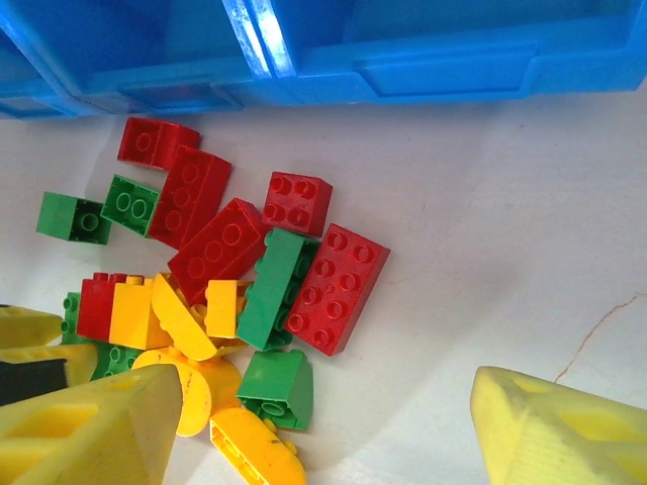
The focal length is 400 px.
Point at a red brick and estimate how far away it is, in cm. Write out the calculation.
Pixel: (334, 287)
Edge pixels: (309, 344), (361, 236)
Span in pixels = √((361 - 309)² + (344 - 236)²) = 120 px
Physical span ≈ 6.3 cm
Distance from the camera = focal length · physical span / span in pixels = 400 · 6.3 / 120 = 21.0 cm
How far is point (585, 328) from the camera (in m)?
0.178
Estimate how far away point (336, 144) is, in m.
0.238
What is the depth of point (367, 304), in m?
0.219
